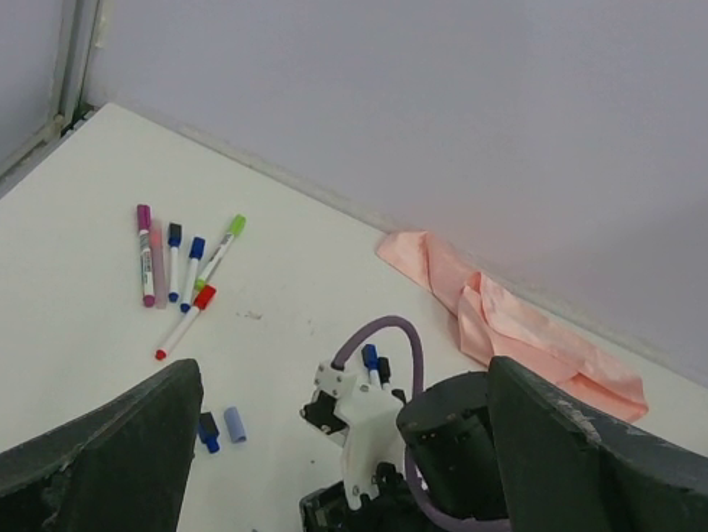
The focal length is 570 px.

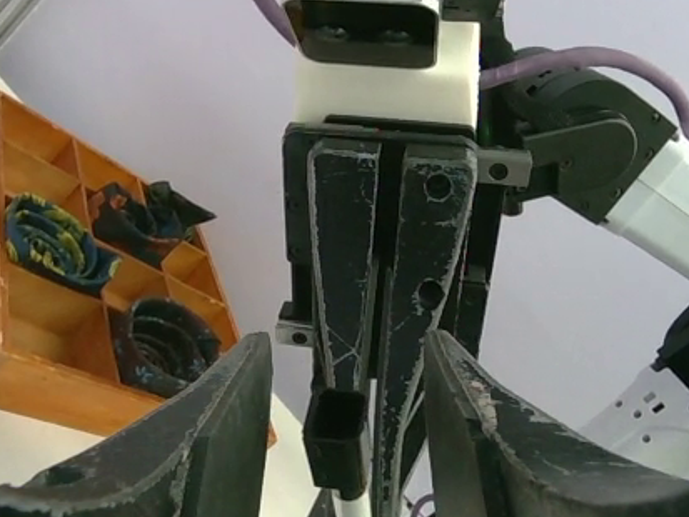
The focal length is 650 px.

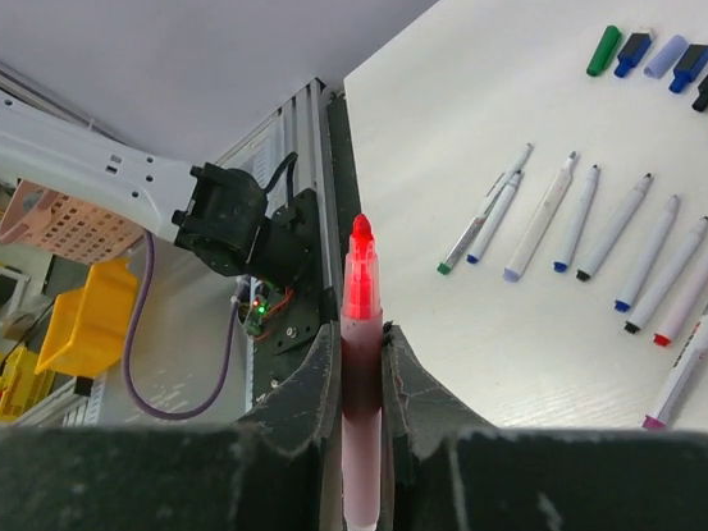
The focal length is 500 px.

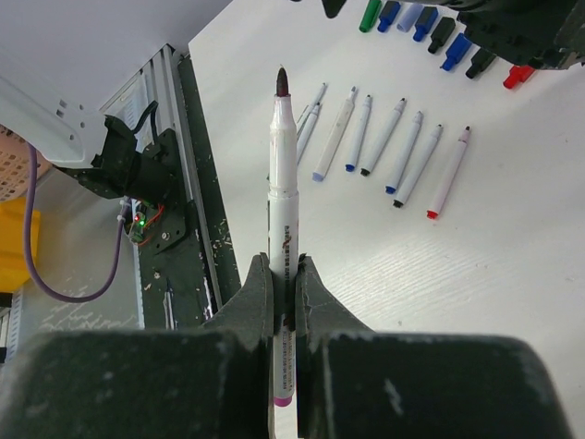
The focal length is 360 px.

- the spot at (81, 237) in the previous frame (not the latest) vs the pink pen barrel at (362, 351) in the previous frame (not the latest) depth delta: 29.4 inches
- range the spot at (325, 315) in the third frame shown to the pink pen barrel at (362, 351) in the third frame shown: 14.3 inches
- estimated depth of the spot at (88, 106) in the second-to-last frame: 28.6 inches
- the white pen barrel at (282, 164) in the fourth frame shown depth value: 4.0 inches
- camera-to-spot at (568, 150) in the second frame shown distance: 10.9 inches
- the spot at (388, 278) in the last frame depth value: 12.4 inches
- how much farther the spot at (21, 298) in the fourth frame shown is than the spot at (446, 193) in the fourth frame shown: 15.0 inches
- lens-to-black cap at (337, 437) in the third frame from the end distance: 5.4 inches
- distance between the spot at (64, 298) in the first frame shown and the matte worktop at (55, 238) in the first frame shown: 3.0 inches
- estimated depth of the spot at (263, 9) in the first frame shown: 26.1 inches
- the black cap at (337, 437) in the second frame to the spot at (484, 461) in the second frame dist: 2.5 inches
